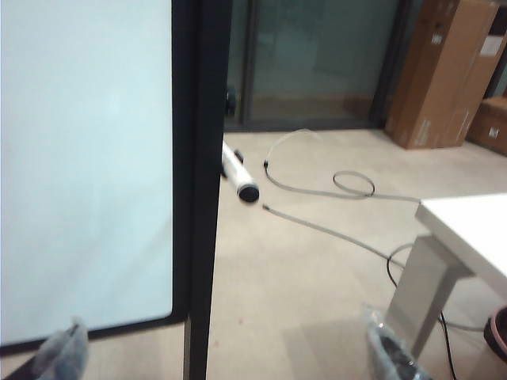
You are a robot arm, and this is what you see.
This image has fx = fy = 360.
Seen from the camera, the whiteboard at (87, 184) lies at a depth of 270 millimeters.
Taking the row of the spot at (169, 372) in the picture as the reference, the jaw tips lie above it.
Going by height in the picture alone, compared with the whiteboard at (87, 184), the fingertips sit lower.
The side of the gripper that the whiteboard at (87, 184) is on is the left.
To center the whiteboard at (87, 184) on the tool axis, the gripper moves 122 millimeters to the left and 56 millimeters down.
